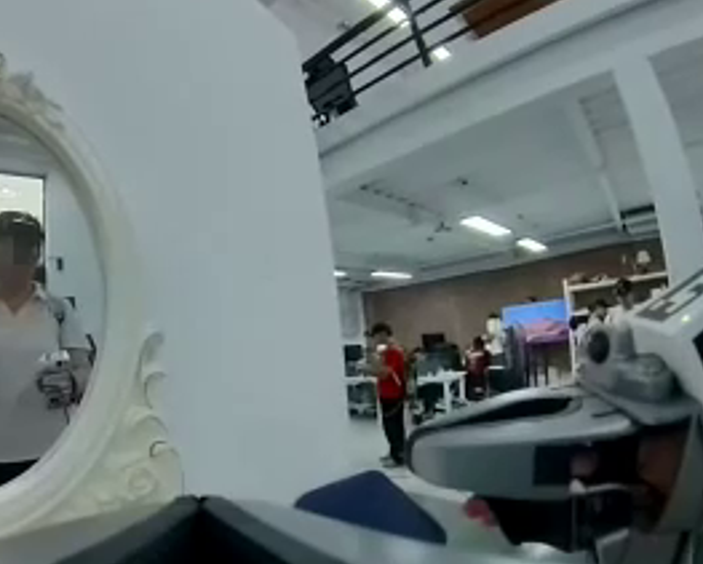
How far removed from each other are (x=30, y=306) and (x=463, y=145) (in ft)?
10.13

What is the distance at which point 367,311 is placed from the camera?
5.94 metres

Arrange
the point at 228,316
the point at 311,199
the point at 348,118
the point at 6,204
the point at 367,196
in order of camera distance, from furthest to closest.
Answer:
the point at 367,196 > the point at 348,118 > the point at 311,199 > the point at 228,316 > the point at 6,204

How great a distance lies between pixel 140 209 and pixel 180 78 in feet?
1.02

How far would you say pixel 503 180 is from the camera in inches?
161.02

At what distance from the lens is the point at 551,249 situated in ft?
20.18

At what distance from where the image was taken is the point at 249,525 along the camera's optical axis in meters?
0.09

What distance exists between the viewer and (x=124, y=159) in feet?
1.82

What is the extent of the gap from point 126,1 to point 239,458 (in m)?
0.90

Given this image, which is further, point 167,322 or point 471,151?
point 471,151

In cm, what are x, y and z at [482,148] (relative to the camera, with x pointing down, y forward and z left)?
(-99.6, 317.3, -102.4)

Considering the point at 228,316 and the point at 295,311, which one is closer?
the point at 228,316

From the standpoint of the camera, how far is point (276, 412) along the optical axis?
0.76 meters

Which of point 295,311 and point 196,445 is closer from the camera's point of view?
point 196,445

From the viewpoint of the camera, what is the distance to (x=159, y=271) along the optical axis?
57.9cm

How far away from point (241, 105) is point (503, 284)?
19.856 feet

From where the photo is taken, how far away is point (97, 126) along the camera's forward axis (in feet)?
1.71

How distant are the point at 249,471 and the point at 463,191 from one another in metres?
4.00

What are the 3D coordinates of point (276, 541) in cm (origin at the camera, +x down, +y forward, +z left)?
(5.8, 8.1, 1.3)

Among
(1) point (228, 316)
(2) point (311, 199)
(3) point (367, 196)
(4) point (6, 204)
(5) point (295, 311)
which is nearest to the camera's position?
(4) point (6, 204)

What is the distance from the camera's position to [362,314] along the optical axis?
576.6 centimetres

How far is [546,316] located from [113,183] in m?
6.21

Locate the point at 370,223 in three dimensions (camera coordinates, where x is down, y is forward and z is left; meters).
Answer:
(-0.633, 4.526, -0.211)
